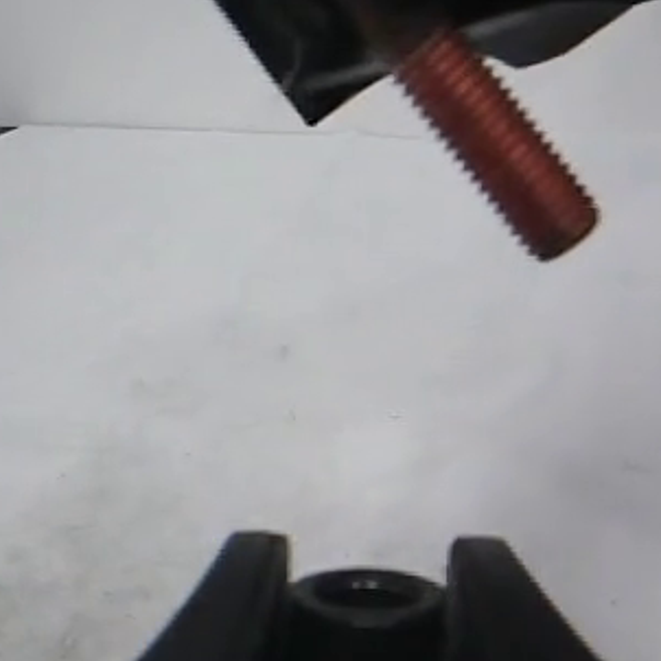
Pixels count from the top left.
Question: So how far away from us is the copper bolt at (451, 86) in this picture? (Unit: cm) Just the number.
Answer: 11.0

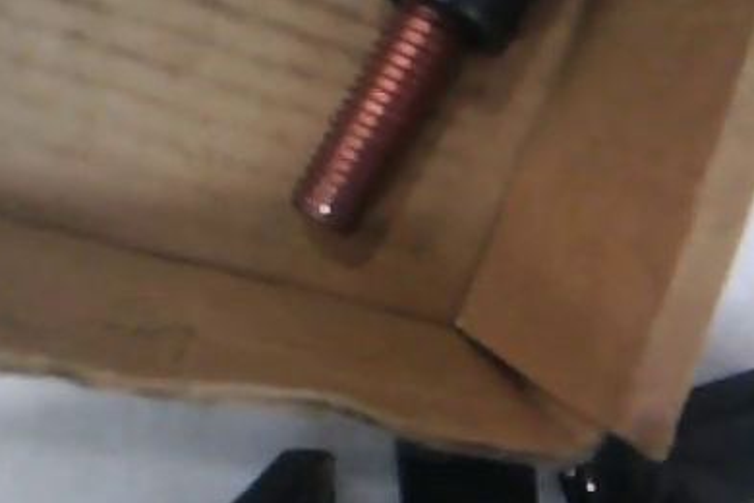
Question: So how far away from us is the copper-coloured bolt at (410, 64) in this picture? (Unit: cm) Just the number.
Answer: 10.7

